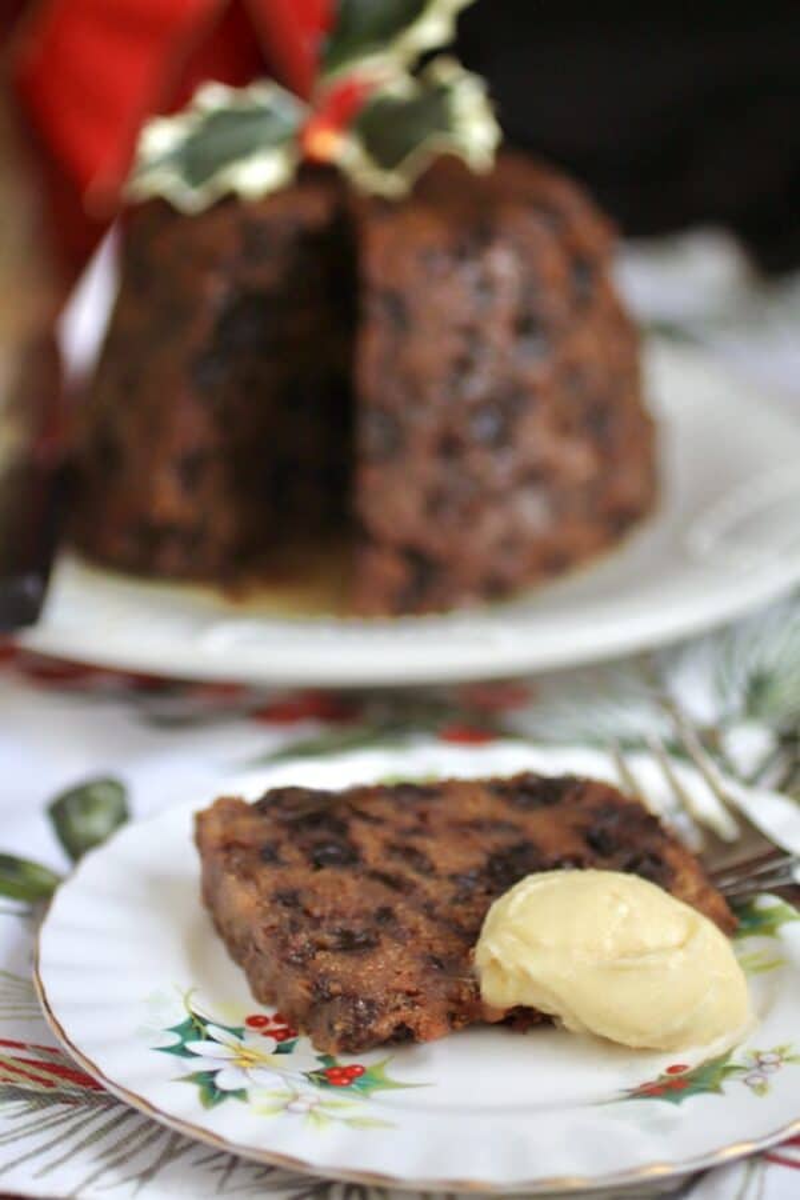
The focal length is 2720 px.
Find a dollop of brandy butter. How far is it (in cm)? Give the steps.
Pixel: (611, 962)
Opposite edges: (486, 924), (747, 999)
Size in the image = √((747 - 486)² + (999 - 924)²) = 272 px
Real size ≈ 4.5 cm
Depth = focal length · real size / size in the image = 2720 · 4.5 / 272 = 45.0 cm
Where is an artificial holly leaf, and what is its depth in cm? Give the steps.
Pixel: (220, 147)
Opposite edges: (128, 184), (306, 114)
Size in the image = √((306 - 128)² + (184 - 114)²) = 191 px
Real size ≈ 4.9 cm
Depth = focal length · real size / size in the image = 2720 · 4.9 / 191 = 69.8 cm
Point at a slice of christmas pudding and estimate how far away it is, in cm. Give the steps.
Pixel: (408, 891)
Opposite edges: (216, 927), (676, 839)
Size in the image = √((676 - 216)² + (927 - 839)²) = 468 px
Real size ≈ 8.3 cm
Depth = focal length · real size / size in the image = 2720 · 8.3 / 468 = 48.2 cm
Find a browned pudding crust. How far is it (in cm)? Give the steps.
Pixel: (370, 391)
Opposite edges: (82, 415), (638, 367)
Size in the image = √((638 - 82)² + (415 - 367)²) = 558 px
Real size ≈ 14.4 cm
Depth = focal length · real size / size in the image = 2720 · 14.4 / 558 = 70.2 cm
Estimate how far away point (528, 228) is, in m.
0.692
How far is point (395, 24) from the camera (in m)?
0.685
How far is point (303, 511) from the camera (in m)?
0.742
